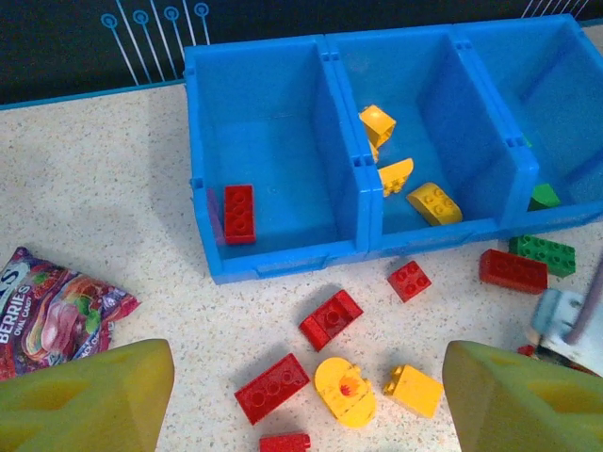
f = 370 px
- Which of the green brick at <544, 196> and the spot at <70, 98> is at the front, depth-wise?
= green brick at <544, 196>
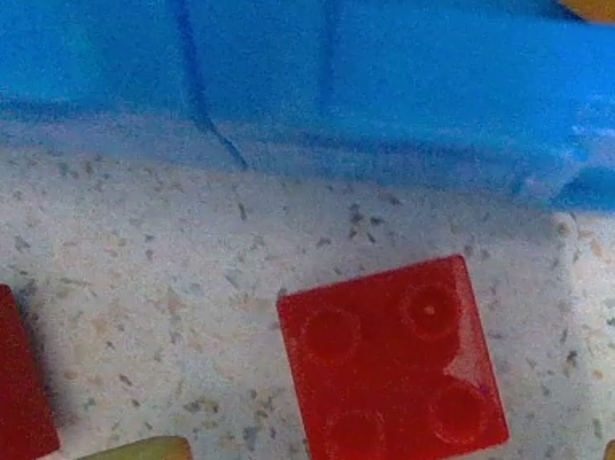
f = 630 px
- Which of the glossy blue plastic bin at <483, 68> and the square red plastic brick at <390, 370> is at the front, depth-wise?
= glossy blue plastic bin
